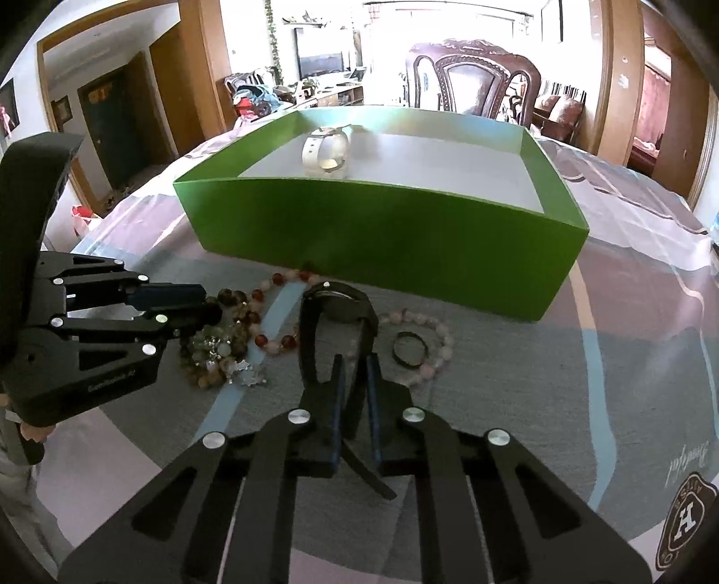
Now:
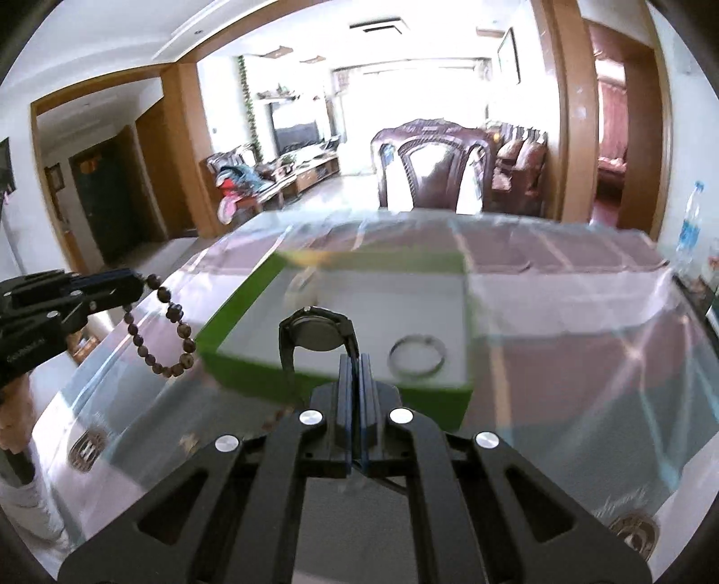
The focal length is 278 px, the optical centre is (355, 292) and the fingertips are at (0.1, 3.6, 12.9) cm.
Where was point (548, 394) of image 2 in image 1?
[626, 303]
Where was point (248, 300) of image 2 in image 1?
[257, 155]
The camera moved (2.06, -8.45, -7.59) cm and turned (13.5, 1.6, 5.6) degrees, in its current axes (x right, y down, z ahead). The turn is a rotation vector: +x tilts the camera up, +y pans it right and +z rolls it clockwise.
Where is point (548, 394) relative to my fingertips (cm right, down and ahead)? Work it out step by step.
In image 1: (626, 303)
Lens distortion: too large to triangulate
Estimated depth ≈ 22.4 cm
Right of the camera ≈ 20.2 cm
Down from the camera ≈ 10.6 cm
From the fingertips = (right, down, depth) - fingertips = (20.2, 10.6, 22.4) - (0.1, 3.6, 12.9) = (20.1, 7.0, 9.5) cm
Between the fingers? no
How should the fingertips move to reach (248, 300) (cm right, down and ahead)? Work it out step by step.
In image 1: (257, 155)
Lens distortion: too large to triangulate
Estimated depth ≈ 35.2 cm
Right of the camera ≈ -14.4 cm
Down from the camera ≈ 1.0 cm
From the fingertips = (right, down, depth) - fingertips = (-14.4, 1.0, 35.2) - (0.1, 3.6, 12.9) = (-14.5, -2.6, 22.3) cm
Between the fingers? no
